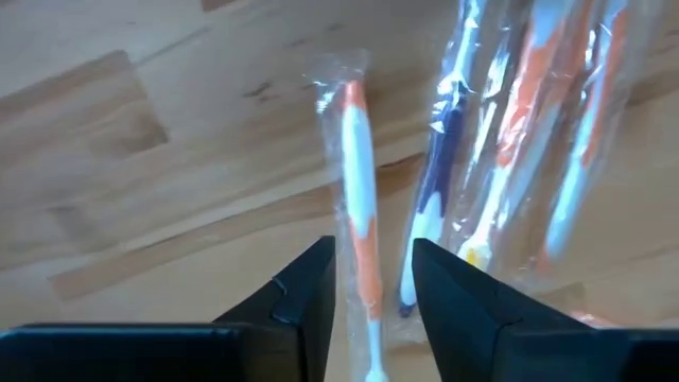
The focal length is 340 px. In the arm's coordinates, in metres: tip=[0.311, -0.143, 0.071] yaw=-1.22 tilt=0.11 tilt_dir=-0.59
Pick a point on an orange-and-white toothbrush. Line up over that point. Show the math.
Orange-and-white toothbrush: at (357, 142)
Spot straight below the gripper: (352, 201)
Offset right in the picture: about 0.003 m
Offset up in the picture: about 0.028 m
Picture right, in the arm's axes = (cos(yaw), sin(yaw)) = (cos(-1.22), sin(-1.22)) = (0.344, -0.939)
Picture up, in the arm's axes = (-sin(yaw), cos(yaw)) = (0.939, 0.344)
Move = offset right * picture right + offset up * picture up = 0.003 * (0.344, -0.939) + 0.028 * (0.939, 0.344) = (0.027, 0.007) m
Goal = tip + move = (0.311, -0.143) + (0.027, 0.007) = (0.338, -0.136) m
Distance to move = sqrt(0.027^2 + 0.007^2) = 0.028 m
Lined up to begin with (within 0.02 m)? 0.028 >= 0.02, so no
